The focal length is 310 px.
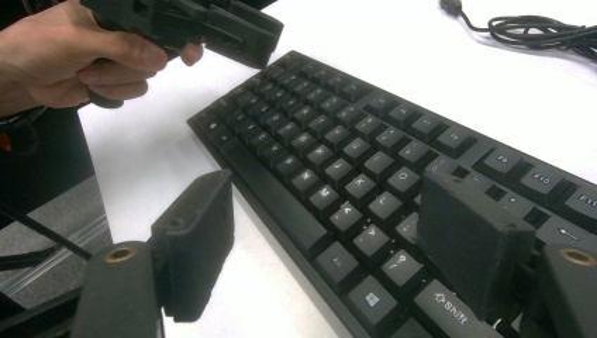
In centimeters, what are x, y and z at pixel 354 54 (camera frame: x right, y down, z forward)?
(5.7, -11.6, 31.0)

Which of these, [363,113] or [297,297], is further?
[363,113]

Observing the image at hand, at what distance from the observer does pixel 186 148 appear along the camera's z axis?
28.1 centimetres

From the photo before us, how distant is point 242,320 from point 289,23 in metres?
0.365

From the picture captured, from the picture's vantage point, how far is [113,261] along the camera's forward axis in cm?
6.1

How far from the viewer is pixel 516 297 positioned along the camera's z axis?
0.069 metres

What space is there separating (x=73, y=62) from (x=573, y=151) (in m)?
0.319

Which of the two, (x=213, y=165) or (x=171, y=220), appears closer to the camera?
(x=171, y=220)

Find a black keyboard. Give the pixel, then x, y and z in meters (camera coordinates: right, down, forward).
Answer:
[338,141], at (0.027, -0.018, 0.201)

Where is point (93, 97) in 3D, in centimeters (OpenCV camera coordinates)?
(-16.4, -5.7, 24.4)

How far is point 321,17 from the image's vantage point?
0.387 metres

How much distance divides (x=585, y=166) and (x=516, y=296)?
0.150 m

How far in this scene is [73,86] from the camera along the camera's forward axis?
232 millimetres

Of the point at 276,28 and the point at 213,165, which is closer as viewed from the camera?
the point at 276,28

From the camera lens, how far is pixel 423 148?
0.177m

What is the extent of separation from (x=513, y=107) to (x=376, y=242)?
0.147m

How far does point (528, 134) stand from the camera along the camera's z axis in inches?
7.51

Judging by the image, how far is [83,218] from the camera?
1.217 meters
